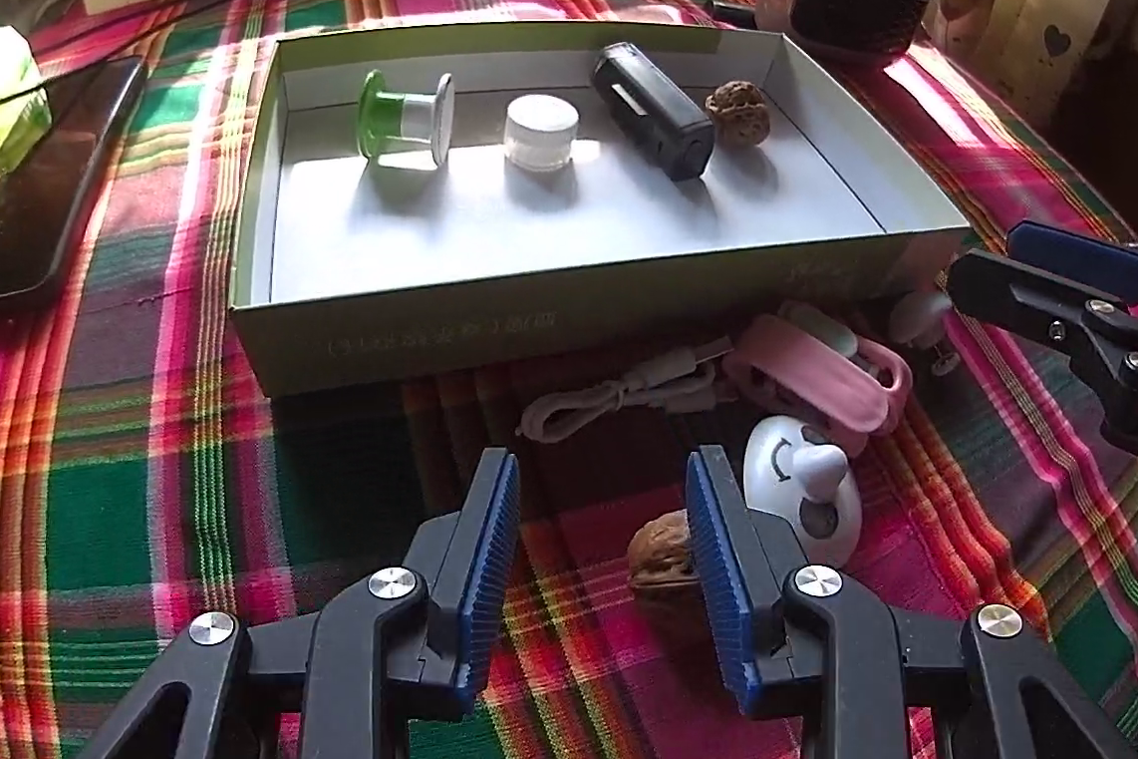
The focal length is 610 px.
Q: Would a gripper starting at the right edge of the image have more or less risk of hitting the white round gadget seen at <807, 479> than one at the left edge?
A: more
Q: If the small white jar seen at <540, 132> is tapped gently on its right side as the camera sees it, so it shifts a bit, are the white round gadget seen at <807, 479> and the small white jar seen at <540, 132> closer together or further apart afterwards?
A: further apart
Q: Would a small pan to the right move the pink case seen at <817, 379> closer to the edge of the picture?
A: no
Q: Project the centers of the green-and-white spool seen at <404, 120> and the walnut seen at <739, 112> onto the image's horizontal axis. Which end of the resulting interval, right or left, comes from the walnut seen at <739, 112>?
A: right
